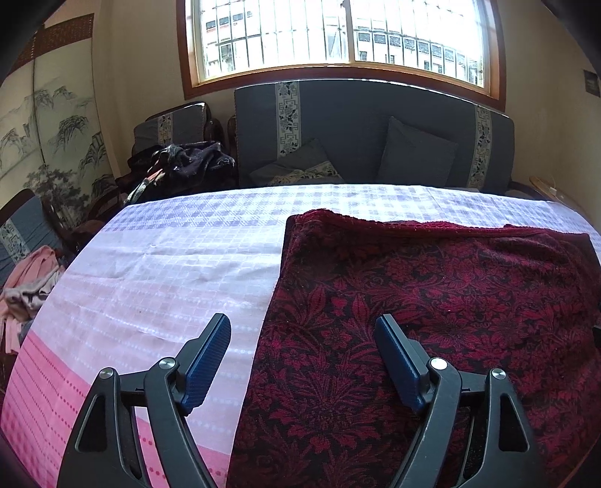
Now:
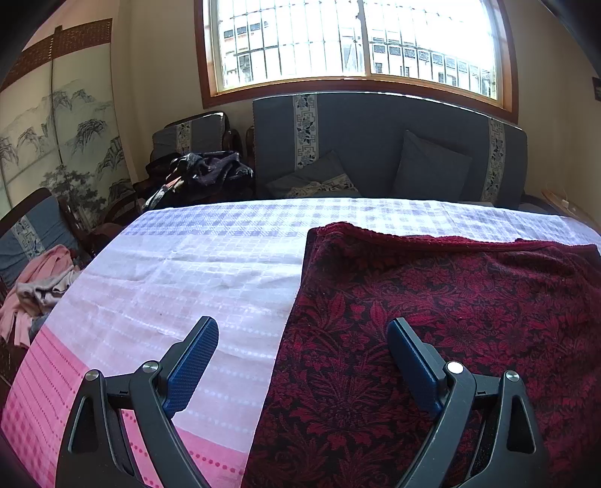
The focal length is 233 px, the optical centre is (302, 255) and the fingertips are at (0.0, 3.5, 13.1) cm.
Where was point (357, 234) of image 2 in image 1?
[337, 221]
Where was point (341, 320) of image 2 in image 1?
[322, 315]
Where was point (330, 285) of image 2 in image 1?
[309, 277]
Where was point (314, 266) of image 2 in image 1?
[292, 257]
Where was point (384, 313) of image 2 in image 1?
[366, 308]
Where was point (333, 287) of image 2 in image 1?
[312, 280]
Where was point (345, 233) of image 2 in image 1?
[324, 221]
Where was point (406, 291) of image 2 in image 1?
[391, 283]
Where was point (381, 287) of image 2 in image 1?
[364, 278]
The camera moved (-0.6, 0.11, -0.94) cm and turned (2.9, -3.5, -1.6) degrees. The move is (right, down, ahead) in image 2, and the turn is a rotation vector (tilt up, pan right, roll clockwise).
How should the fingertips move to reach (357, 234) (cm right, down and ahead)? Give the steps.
Match in image 1: (337, 221)
Lens distortion: small
Corrected for the turn = (337, 221) rotated by (-2.9, 3.5, 1.6) degrees = (352, 234)
Parallax in x = 352 - 357 = -5 px, too small to triangulate
Estimated depth ~ 17.2 cm
Right of the camera = (x - centre x) * depth / focal length = (357 - 302) * 17.2 / 233 = 4.1 cm
Down from the camera = (y - centre y) * depth / focal length = (234 - 255) * 17.2 / 233 = -1.6 cm
From the fingertips = (right, down, depth) - fingertips = (4.1, -1.6, 17.2) - (0.0, 3.5, 13.1) = (4.1, -5.1, 4.1) cm
Would the fingertips close on that exact spot? no
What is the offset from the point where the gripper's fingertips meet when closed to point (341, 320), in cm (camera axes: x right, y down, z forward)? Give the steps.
Match in image 1: (322, 315)
Lens distortion: small
Corrected for the turn = (322, 315) rotated by (-2.9, 3.5, 1.6) degrees = (335, 329)
Parallax in y = 329 - 320 = 9 px, too small to triangulate
Estimated depth ~ 13.6 cm
Right of the camera ~ 2.4 cm
Down from the camera ~ 3.9 cm
From the fingertips = (right, down, depth) - fingertips = (2.4, 3.9, 13.6) - (0.0, 3.5, 13.1) = (2.4, 0.4, 0.5) cm
Would the fingertips close on that exact spot? maybe
